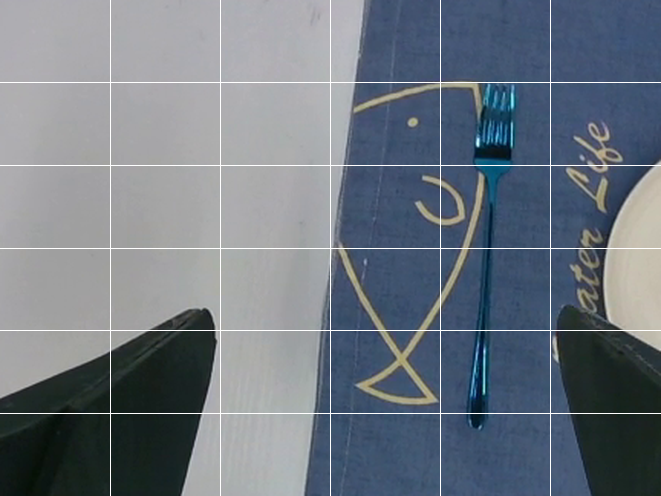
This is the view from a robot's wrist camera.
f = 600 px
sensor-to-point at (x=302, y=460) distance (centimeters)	36.5
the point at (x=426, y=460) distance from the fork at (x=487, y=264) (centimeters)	12.4
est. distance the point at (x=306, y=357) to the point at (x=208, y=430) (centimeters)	7.5
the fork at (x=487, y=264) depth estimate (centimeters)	36.8
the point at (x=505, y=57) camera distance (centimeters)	38.8
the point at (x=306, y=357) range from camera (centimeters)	37.5
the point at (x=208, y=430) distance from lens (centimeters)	37.5
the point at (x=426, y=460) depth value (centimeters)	35.3
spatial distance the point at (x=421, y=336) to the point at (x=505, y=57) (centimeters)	19.2
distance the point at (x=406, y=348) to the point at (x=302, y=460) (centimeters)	9.2
